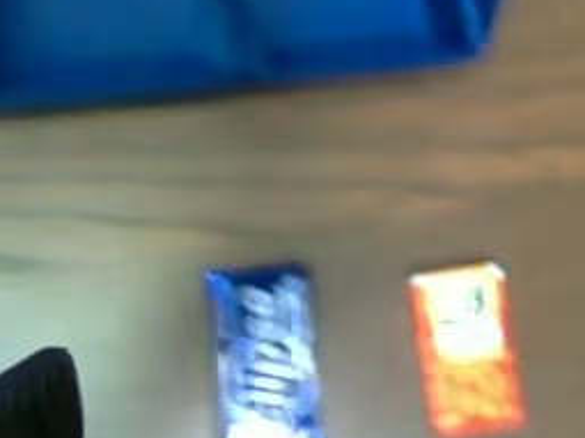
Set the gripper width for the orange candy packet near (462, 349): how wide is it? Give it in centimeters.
approx. 3.7 centimeters
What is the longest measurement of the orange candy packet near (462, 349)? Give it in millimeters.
approx. 64 millimeters
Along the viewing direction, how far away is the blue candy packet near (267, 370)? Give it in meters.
approx. 0.261 meters
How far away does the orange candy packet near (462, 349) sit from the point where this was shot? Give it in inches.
approx. 11.2 inches
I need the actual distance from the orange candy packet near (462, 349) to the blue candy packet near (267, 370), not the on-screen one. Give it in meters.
approx. 0.076 meters
